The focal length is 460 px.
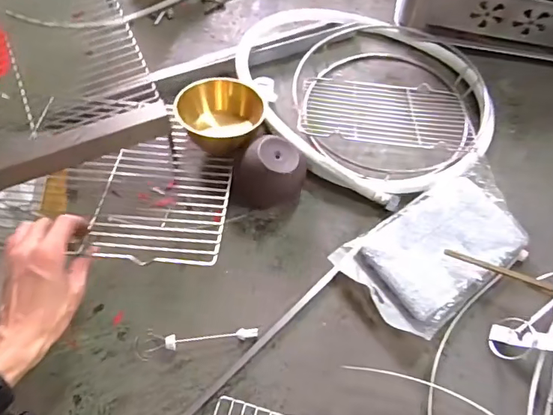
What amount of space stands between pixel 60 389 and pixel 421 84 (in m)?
0.681

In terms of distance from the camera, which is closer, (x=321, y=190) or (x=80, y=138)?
(x=80, y=138)

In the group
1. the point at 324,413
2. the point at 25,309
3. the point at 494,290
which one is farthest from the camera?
the point at 494,290

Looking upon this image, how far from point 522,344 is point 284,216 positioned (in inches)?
13.24

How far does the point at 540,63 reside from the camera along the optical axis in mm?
786

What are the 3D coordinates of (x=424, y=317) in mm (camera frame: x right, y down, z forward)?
(181, 135, 567)

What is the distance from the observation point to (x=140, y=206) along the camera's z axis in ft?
2.161

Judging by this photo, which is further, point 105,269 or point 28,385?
point 105,269

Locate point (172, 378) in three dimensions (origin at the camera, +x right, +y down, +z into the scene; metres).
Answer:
(-0.124, 0.205, 0.553)

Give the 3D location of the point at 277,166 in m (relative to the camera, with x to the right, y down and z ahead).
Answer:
(0.001, -0.054, 0.609)

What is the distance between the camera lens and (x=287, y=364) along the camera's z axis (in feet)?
1.845

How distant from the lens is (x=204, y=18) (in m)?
0.851

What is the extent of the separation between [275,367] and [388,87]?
467 mm

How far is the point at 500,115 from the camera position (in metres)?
0.729

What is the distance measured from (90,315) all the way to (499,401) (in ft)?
1.658

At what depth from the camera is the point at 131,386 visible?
1.802 feet

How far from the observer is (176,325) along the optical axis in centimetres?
58.2

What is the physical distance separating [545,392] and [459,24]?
1.828ft

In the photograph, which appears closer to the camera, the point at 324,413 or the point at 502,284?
the point at 324,413

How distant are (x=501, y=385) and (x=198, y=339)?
364mm

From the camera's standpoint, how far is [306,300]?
595mm

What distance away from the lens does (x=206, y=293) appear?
0.597 metres

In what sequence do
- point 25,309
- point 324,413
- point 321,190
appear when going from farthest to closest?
point 321,190, point 324,413, point 25,309
